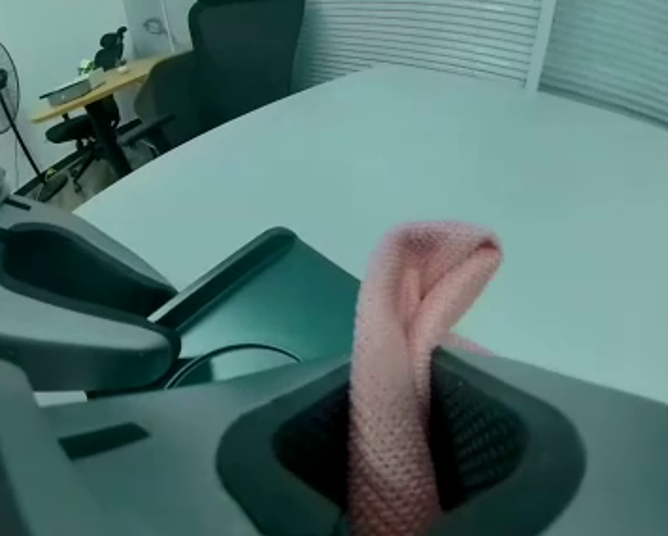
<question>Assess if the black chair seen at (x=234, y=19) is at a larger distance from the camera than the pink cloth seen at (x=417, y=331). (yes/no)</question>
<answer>Yes</answer>
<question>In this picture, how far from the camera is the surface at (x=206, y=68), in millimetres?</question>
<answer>Around 926 millimetres</answer>
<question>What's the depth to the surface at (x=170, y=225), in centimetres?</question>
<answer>Around 31.6 centimetres</answer>
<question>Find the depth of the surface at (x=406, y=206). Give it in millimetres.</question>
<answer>Around 275 millimetres</answer>
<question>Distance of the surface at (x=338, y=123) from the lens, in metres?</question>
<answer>Around 0.427 metres</answer>
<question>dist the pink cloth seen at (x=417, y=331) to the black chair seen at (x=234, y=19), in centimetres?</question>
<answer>Around 115.6 centimetres</answer>
